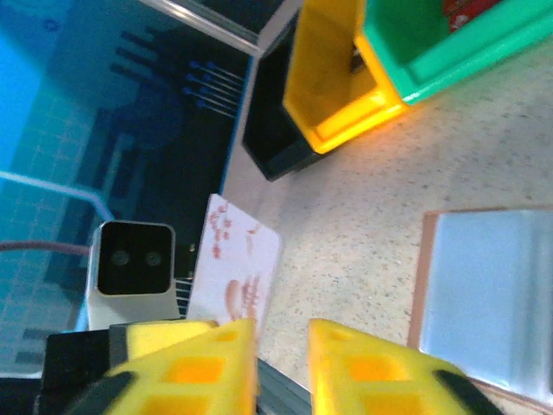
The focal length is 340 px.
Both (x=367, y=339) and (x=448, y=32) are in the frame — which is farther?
(x=448, y=32)

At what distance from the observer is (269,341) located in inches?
16.23

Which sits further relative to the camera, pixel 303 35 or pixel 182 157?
pixel 182 157

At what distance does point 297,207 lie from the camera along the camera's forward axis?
0.440 m

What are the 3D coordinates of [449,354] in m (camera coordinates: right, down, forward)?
(0.103, 0.086, 0.200)

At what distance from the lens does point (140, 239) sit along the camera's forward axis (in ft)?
0.647

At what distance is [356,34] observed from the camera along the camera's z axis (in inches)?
10.27

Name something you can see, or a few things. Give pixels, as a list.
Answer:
- card (238,264)

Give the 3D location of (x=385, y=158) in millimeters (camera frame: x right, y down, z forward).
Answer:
(100, -49, 314)

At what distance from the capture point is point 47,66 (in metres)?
0.695

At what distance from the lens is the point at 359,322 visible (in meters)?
0.288

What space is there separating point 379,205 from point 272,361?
22.4 cm

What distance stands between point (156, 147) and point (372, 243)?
630mm

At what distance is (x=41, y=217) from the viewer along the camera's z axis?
666 mm

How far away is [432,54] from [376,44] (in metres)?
0.041

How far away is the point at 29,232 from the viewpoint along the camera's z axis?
2.145ft

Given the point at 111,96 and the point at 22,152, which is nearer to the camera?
the point at 22,152

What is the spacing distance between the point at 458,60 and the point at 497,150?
0.065m
